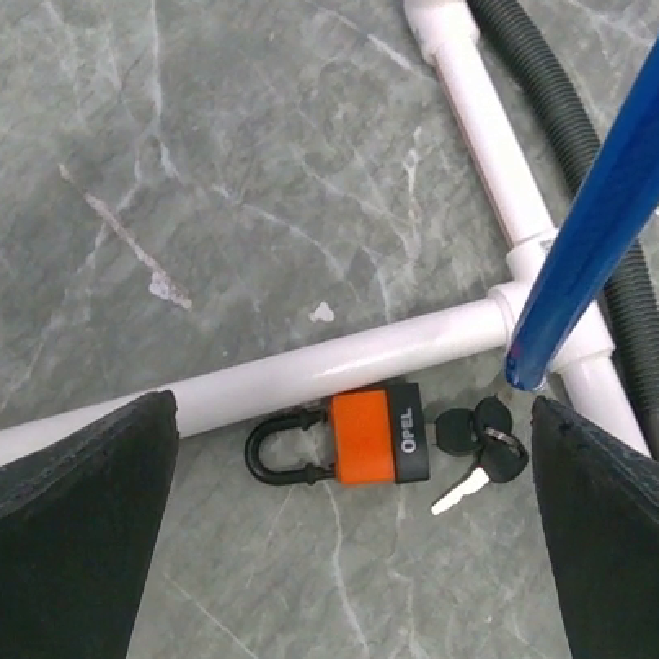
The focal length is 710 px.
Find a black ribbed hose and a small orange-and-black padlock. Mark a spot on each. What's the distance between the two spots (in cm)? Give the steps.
Black ribbed hose: pixel (645, 362), depth ≈ 34.9 cm
Small orange-and-black padlock: pixel (371, 415), depth ≈ 32.6 cm
Offset in the image plane ≈ 13.8 cm
Depth offset = 34.9 - 32.6 = 2.3 cm
Straight-line distance = √(offset in the image plane² + depth offset²) = √(13.8² + 2.3²) = 14.0 cm
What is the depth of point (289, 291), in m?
0.361
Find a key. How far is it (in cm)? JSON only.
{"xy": [501, 464], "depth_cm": 33.9}
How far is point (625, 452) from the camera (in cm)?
11.4
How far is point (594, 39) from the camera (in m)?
0.430
